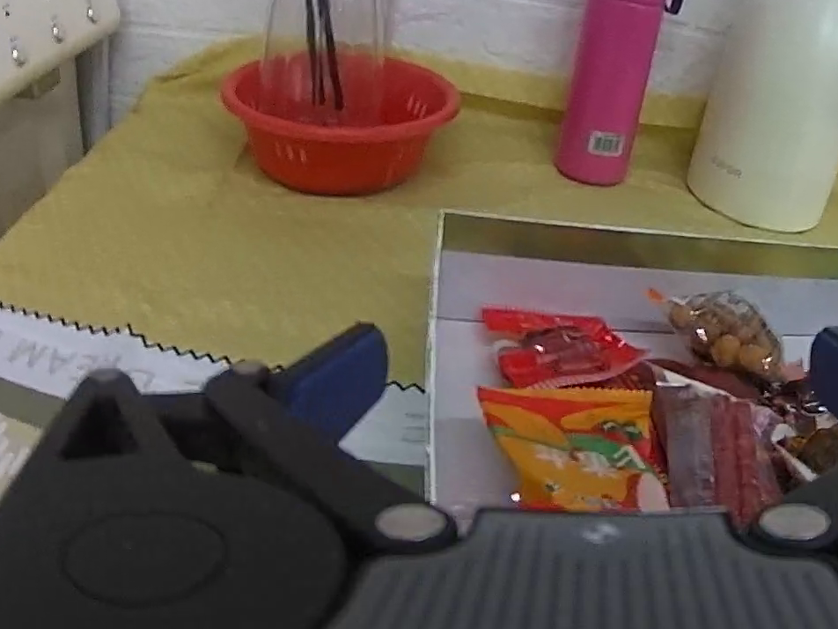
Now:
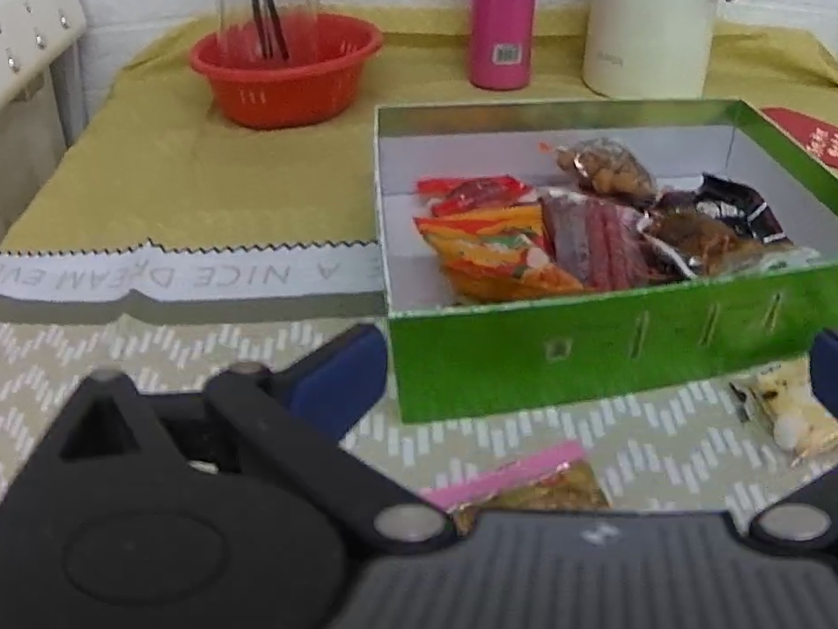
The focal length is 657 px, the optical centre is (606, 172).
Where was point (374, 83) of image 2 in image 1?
[442, 155]
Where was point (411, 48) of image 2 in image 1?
[492, 116]
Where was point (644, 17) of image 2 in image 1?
[774, 123]
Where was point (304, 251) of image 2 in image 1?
hidden
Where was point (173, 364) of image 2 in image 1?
hidden
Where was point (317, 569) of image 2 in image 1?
on the gripper
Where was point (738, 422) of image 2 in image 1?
out of view
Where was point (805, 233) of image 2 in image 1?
out of view
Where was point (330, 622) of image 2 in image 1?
on the gripper
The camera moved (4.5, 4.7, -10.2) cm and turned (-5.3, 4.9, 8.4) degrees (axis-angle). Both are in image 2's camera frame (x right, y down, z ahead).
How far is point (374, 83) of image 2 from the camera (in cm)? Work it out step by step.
Match in image 1: (442, 155)
Lens distortion: too large to triangulate
Depth by eye ≈ 63.2 cm
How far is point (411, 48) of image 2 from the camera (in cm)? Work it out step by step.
Match in image 1: (492, 116)
Lens distortion: too large to triangulate
Depth by eye ≈ 67.8 cm
